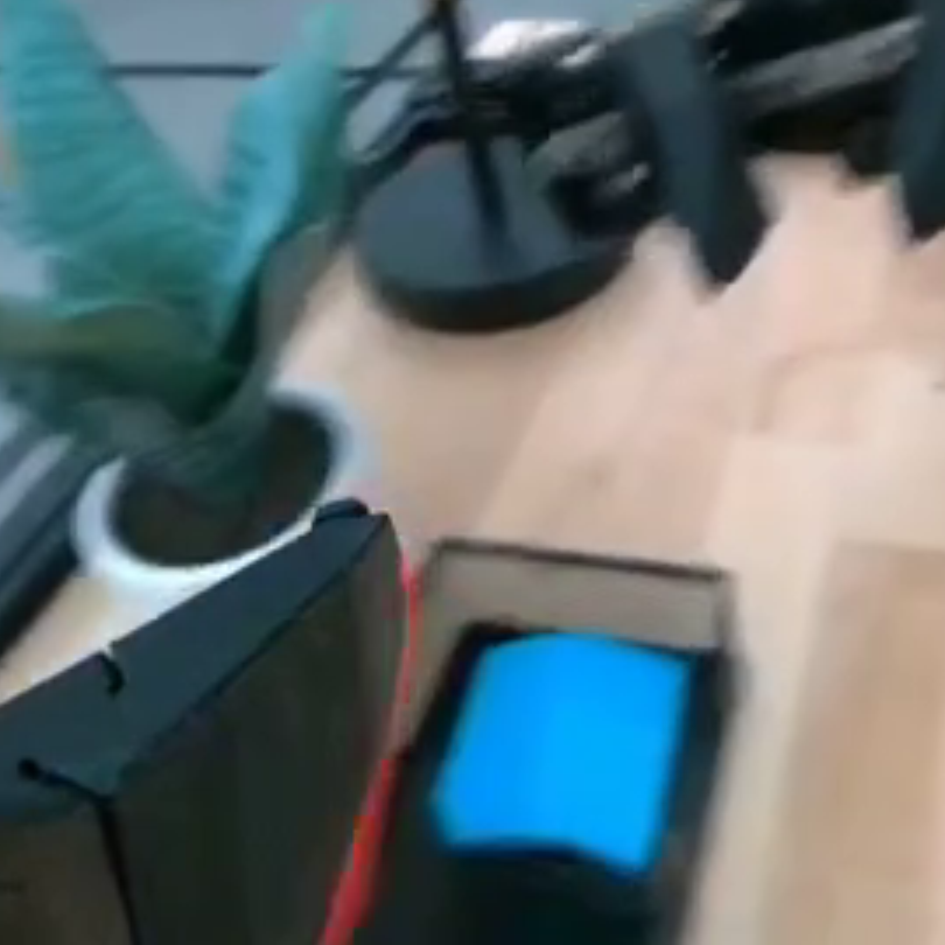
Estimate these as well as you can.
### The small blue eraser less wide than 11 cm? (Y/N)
Y

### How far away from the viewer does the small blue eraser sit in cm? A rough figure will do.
The small blue eraser sits about 35 cm away.

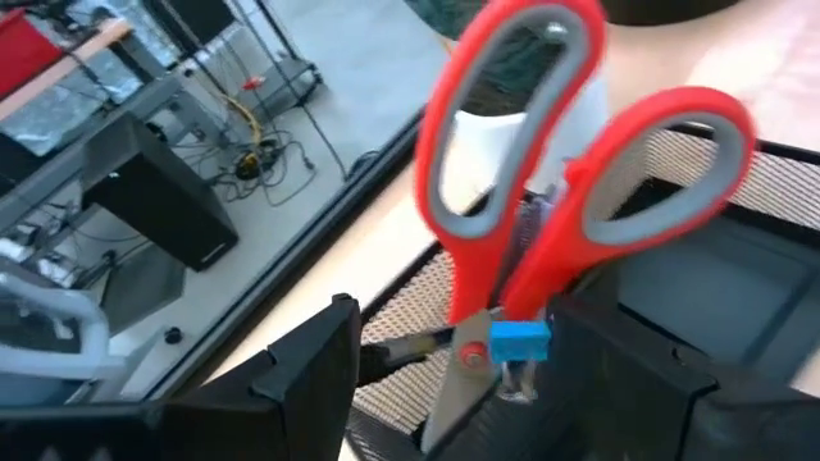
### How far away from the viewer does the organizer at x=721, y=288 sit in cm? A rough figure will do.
The organizer at x=721, y=288 sits about 20 cm away.

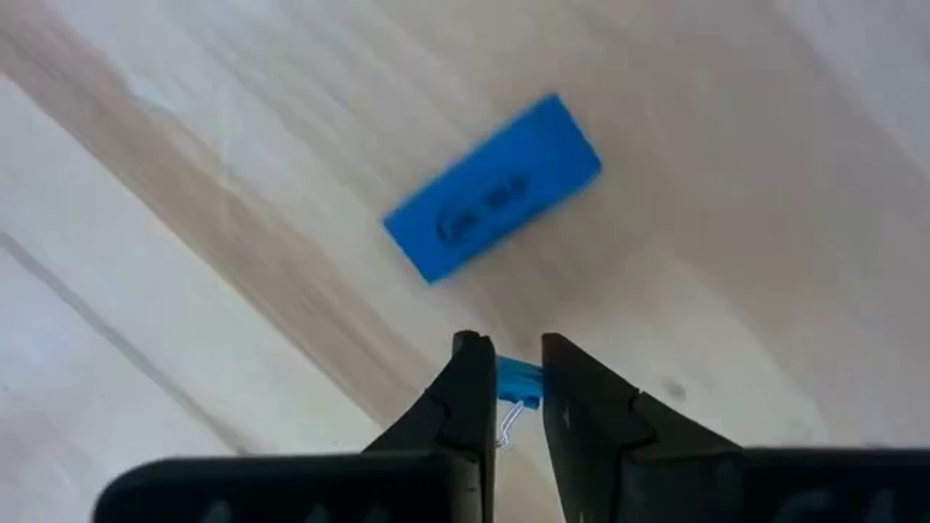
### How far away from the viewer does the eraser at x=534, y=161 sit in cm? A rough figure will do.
The eraser at x=534, y=161 sits about 11 cm away.

